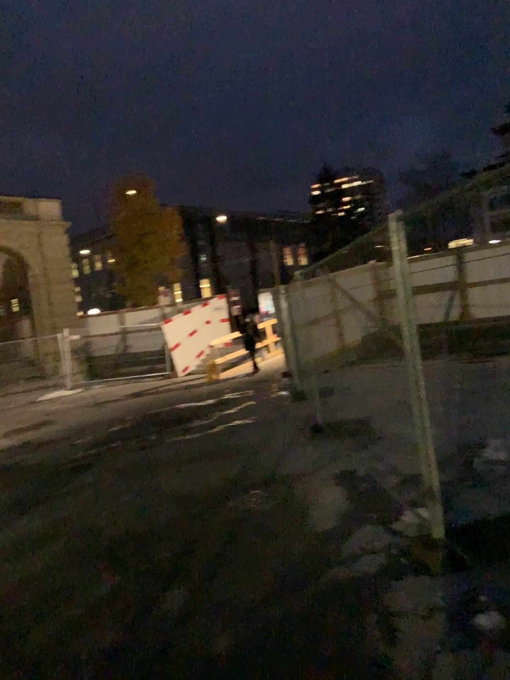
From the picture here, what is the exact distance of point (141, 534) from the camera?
4.30 m

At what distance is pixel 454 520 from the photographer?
10.2ft

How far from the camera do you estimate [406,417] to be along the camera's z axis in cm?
372

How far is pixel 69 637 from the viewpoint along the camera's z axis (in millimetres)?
2955

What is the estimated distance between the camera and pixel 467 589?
2.83 metres

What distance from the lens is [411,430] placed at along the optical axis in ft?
11.4

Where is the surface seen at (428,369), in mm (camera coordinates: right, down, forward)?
(961, 203, 3123)

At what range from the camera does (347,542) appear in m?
3.61

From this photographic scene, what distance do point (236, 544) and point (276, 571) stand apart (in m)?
0.56

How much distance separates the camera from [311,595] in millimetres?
2998

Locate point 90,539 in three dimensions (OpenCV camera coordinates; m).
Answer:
(-1.25, 1.58, 4.33)

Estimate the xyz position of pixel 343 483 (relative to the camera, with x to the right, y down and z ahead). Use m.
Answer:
(0.74, 1.26, 4.73)

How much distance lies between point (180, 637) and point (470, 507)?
157 centimetres

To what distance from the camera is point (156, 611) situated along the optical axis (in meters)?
3.08
